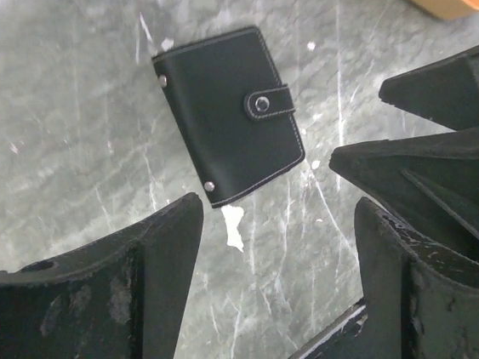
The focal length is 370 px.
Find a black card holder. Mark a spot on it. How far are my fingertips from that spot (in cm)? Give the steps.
Where the fingertips would meet: at (277, 200), depth ≈ 14.9 cm
Black card holder: at (226, 93), depth ≈ 24.3 cm
Forward = object depth - fingertip depth = 24.3 - 14.9 = 9.4 cm
Right of the fingertips ≈ -3.7 cm
Down from the fingertips ≈ -6.0 cm
Total distance = sqrt(forward^2 + right^2 + down^2) = sqrt(9.4^2 + (-3.7)^2 + (-6.0)^2) = 11.7 cm
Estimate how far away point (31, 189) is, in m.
0.20
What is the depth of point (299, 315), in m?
0.30
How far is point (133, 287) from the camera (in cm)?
8.5
